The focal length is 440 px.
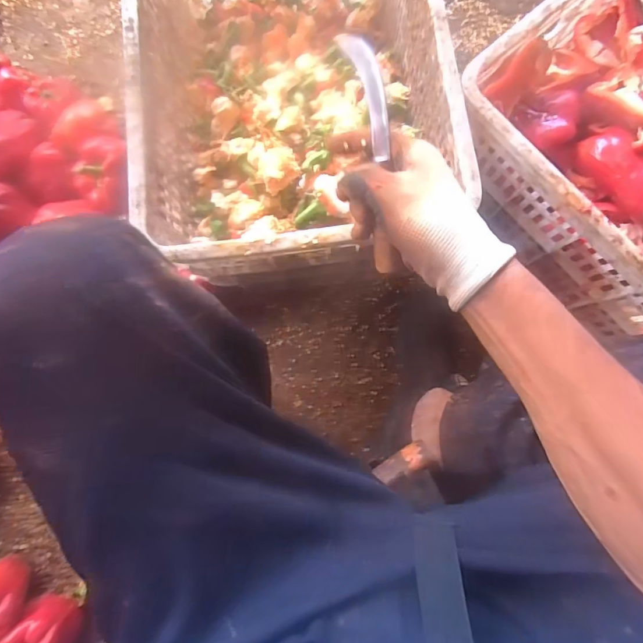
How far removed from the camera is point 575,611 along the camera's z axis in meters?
0.352

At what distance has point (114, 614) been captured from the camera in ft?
1.063

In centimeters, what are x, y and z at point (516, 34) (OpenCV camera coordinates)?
(21.6, -31.6, 43.8)

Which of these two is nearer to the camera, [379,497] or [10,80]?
[379,497]

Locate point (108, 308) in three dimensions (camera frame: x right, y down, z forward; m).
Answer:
(-0.129, -0.010, 0.273)

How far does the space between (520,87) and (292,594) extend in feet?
1.780

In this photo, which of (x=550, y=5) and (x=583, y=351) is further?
(x=550, y=5)

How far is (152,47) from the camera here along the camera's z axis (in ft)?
1.674

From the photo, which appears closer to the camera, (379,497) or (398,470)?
(379,497)

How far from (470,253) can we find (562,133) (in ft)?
1.118

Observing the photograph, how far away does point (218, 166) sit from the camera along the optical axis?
575mm

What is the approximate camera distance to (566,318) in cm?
27.3

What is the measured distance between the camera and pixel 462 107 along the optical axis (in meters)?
0.428

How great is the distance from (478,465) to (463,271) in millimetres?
325

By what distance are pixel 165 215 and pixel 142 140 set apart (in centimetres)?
8.3

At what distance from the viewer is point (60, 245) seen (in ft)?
0.887

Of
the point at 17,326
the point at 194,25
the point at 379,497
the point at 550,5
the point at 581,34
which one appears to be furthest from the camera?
the point at 194,25

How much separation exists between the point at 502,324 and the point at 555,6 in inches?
16.05

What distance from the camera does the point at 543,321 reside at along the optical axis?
0.272 m

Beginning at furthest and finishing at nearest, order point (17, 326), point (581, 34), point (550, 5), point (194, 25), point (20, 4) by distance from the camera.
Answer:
point (20, 4), point (194, 25), point (581, 34), point (550, 5), point (17, 326)

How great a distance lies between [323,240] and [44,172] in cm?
60.1

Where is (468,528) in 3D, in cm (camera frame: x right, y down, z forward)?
(12.4, 17.0, 37.7)

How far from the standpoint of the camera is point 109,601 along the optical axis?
12.56 inches
